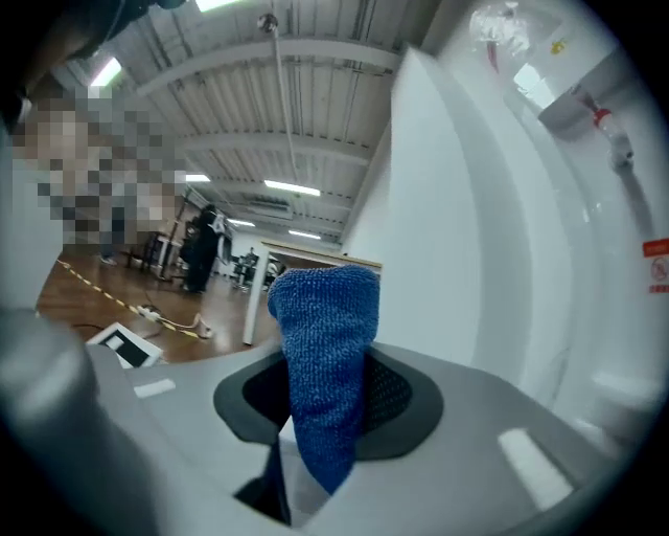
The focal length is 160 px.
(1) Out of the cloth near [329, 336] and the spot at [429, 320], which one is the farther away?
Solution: The spot at [429, 320].
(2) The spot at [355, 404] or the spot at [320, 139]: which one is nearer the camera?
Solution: The spot at [355, 404].
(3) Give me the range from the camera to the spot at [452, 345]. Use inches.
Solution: 9.9 in.
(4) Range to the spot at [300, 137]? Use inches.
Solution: 91.9 in.
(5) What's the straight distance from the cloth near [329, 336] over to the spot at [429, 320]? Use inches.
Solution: 14.2 in.
